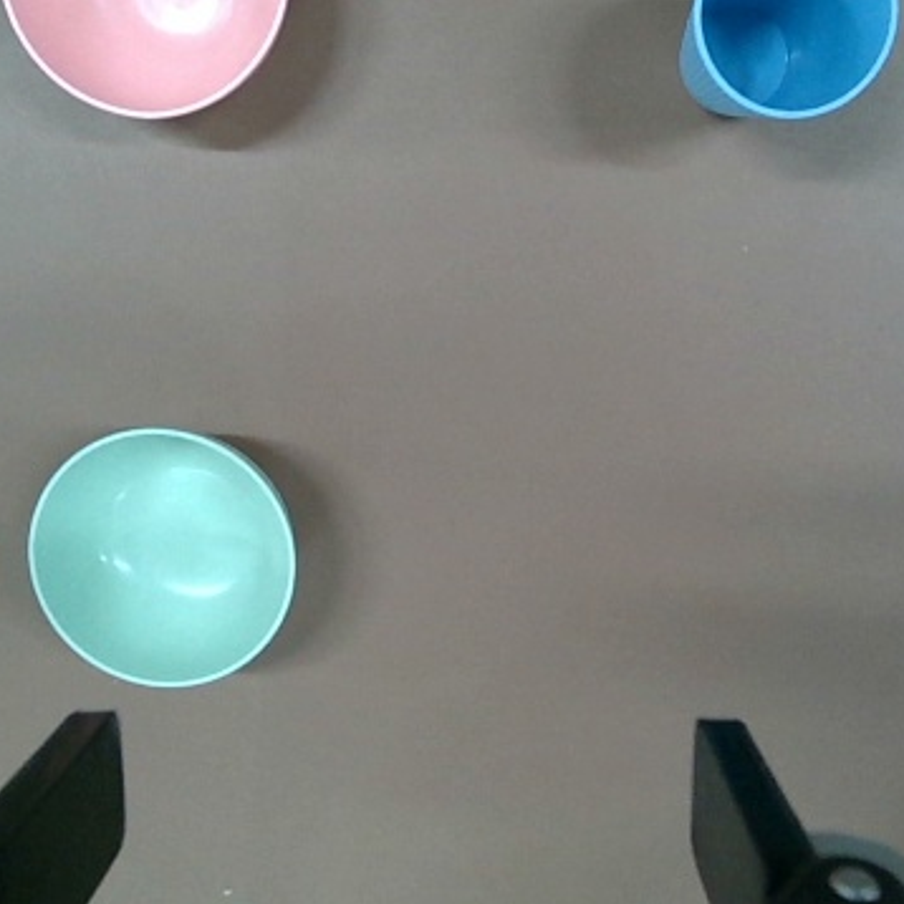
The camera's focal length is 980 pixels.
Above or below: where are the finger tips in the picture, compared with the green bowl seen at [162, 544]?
Below
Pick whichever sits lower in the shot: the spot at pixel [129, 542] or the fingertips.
The fingertips
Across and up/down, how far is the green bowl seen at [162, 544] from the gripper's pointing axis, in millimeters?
Left by 160 mm, down by 70 mm
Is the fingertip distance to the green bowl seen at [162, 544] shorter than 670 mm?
Yes
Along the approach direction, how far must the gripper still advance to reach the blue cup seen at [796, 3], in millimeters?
Roughly 319 mm
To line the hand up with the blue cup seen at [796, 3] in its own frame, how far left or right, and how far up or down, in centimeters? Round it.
Right by 16 cm, up by 20 cm
